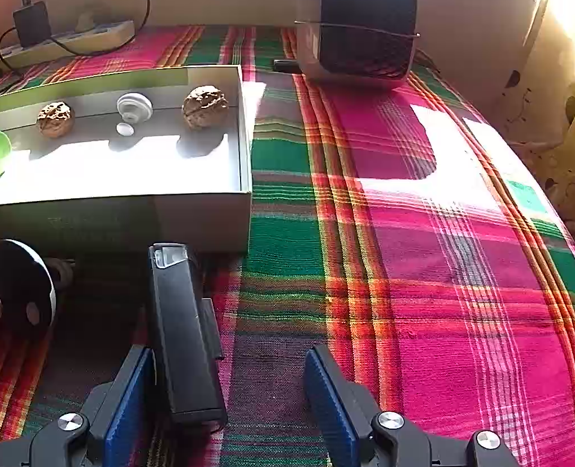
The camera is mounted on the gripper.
The depth of the spot at 350,105 is 28.4cm.
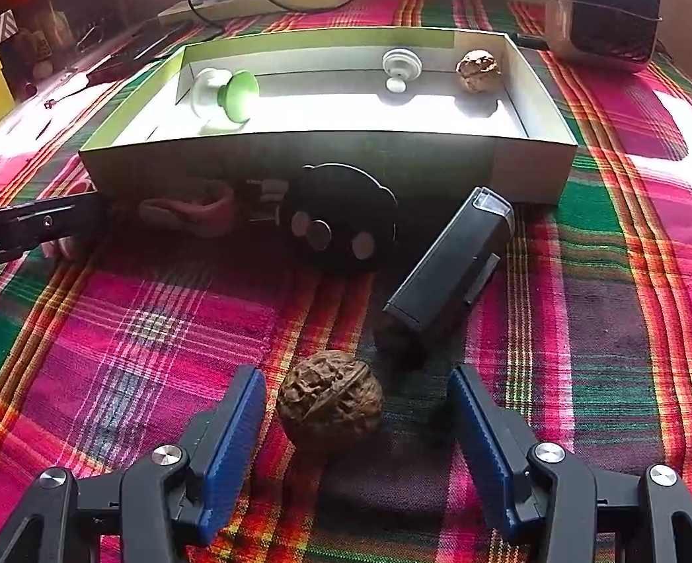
The depth of the spot at 523,74 is 20.3cm.
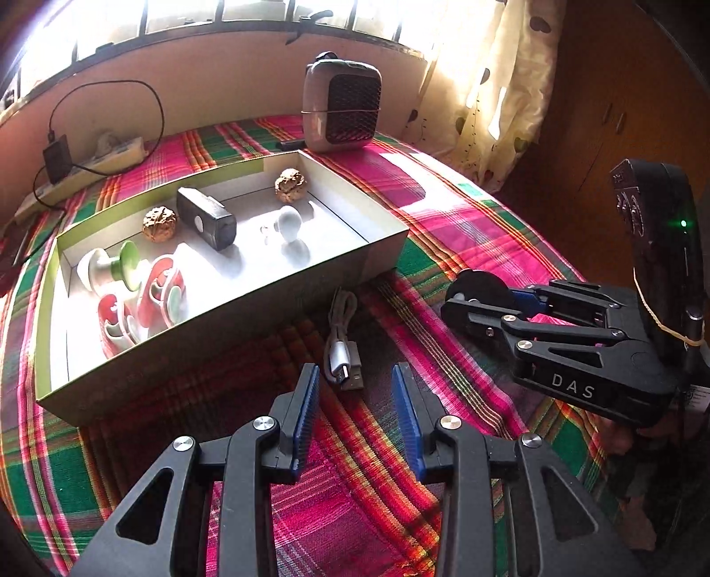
The depth of the spot at 215,250 is 17.4cm.
